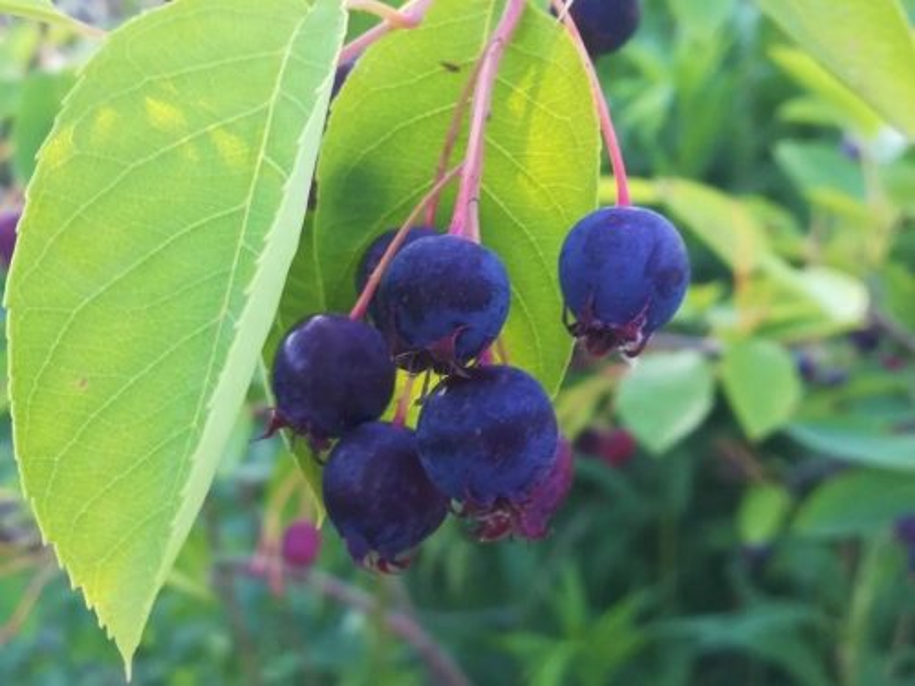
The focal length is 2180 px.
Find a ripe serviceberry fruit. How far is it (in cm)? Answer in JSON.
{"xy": [487, 439], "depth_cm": 15.4}
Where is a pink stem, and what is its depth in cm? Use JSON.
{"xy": [452, 138], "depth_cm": 16.9}
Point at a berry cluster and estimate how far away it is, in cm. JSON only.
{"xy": [456, 418], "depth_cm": 15.5}
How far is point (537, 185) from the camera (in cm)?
16.8
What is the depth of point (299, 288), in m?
0.173
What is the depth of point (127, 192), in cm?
14.8
